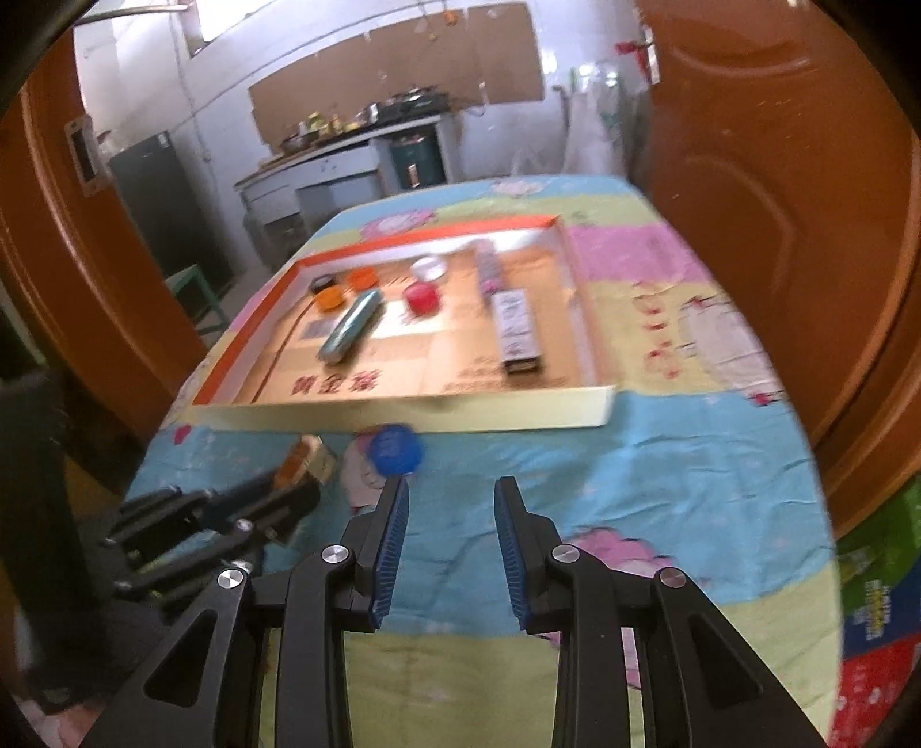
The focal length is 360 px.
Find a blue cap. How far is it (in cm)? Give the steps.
Position in the image: (395, 450)
Endpoints: (368, 450), (422, 450)
Span in pixels = 422 - 368 = 54 px
Actual span ≈ 3.0 cm
Distance = focal length × actual span / span in pixels = 360 × 3.0 / 54 = 20.0 cm
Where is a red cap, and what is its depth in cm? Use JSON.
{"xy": [423, 300], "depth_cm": 28.2}
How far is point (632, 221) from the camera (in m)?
0.357
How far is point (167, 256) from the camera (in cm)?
175.4
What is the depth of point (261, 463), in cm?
21.8
